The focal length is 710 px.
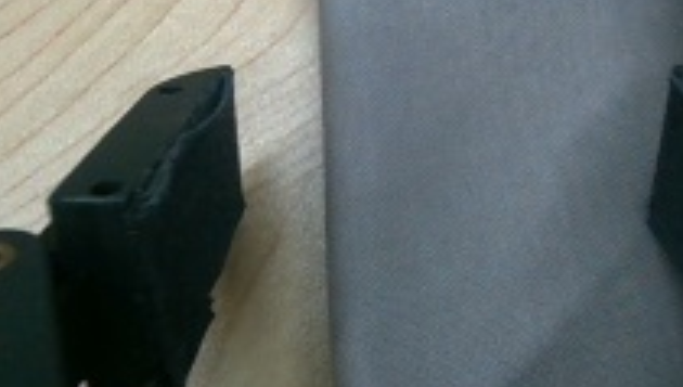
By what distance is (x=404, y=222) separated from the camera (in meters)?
0.094

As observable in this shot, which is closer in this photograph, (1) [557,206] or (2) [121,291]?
(2) [121,291]

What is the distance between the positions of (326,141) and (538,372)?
41 millimetres

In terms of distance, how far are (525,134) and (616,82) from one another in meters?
0.016

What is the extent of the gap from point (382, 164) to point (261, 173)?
2.2cm

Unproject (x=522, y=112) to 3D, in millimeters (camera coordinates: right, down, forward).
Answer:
(26, -12, 99)

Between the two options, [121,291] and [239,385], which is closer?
[121,291]

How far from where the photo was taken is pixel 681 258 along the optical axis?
87 millimetres

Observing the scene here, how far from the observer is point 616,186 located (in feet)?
0.309

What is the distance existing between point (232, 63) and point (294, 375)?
5.1 cm

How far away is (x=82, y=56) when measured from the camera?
0.120 metres

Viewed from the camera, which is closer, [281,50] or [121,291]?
[121,291]

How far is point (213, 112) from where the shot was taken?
0.283 feet

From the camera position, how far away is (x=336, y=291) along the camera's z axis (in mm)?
94

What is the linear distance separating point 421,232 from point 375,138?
15 millimetres

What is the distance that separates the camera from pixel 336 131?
0.099m

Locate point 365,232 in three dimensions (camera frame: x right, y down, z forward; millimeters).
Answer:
(3, 5, 93)

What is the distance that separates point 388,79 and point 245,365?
4.5cm

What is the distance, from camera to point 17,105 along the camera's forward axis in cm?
11.7

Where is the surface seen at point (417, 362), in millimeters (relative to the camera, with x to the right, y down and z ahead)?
(9, 20, 87)

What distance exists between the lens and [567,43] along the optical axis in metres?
0.103
